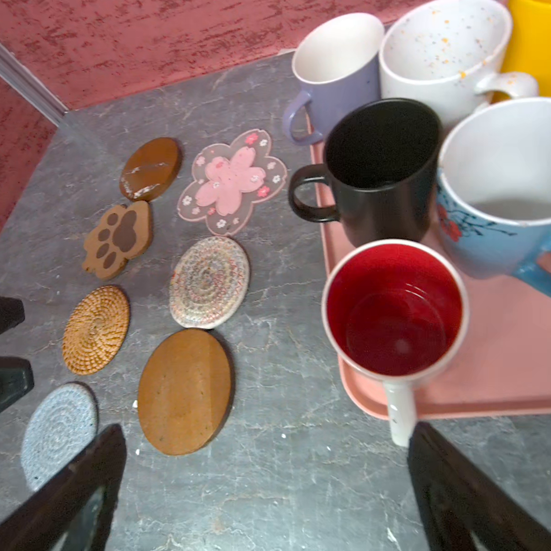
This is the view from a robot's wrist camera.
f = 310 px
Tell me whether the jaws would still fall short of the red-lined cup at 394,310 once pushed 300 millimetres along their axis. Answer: no
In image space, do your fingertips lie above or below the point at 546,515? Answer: above
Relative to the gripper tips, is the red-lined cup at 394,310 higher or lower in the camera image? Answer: higher
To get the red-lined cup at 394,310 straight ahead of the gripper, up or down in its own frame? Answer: down
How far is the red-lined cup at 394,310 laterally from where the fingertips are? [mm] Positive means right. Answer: +113
